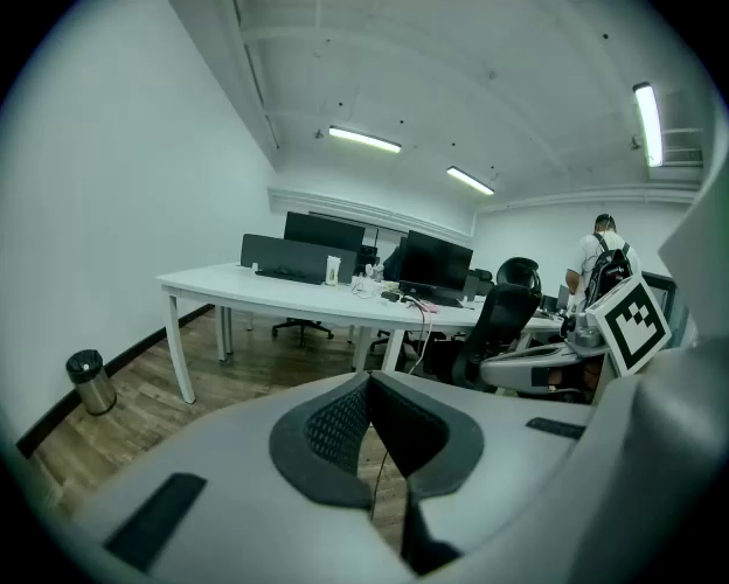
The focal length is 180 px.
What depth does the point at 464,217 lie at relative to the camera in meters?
4.276

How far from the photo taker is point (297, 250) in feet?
3.867

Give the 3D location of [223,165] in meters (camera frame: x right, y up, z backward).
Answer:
(-1.687, 1.501, -1.500)

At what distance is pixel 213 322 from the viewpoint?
1.636 meters

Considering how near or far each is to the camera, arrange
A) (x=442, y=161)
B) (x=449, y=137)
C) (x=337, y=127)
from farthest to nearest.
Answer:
1. (x=442, y=161)
2. (x=449, y=137)
3. (x=337, y=127)

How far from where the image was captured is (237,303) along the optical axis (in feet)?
2.145

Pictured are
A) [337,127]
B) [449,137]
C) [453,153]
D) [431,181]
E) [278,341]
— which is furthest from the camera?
[431,181]

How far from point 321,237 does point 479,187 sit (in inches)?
144.36

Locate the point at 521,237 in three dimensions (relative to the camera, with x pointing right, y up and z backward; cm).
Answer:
(345.6, 117.1, -304.8)

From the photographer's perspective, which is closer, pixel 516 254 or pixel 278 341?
pixel 278 341

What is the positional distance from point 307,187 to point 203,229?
2.567 metres

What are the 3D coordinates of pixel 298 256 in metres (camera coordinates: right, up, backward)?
(-0.463, 0.249, -1.190)

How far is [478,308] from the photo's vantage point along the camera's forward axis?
133.1 centimetres

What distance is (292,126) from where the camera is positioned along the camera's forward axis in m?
2.605

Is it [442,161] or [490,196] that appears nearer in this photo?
[442,161]

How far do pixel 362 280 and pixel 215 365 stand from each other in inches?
57.28

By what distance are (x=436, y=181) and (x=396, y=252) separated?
3248mm

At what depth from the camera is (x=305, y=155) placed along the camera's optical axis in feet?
10.562

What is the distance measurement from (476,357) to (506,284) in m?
0.470

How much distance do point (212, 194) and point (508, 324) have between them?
2877 millimetres

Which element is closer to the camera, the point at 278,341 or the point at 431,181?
the point at 278,341

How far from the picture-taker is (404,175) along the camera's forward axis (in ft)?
12.160

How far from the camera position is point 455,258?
1.294 metres
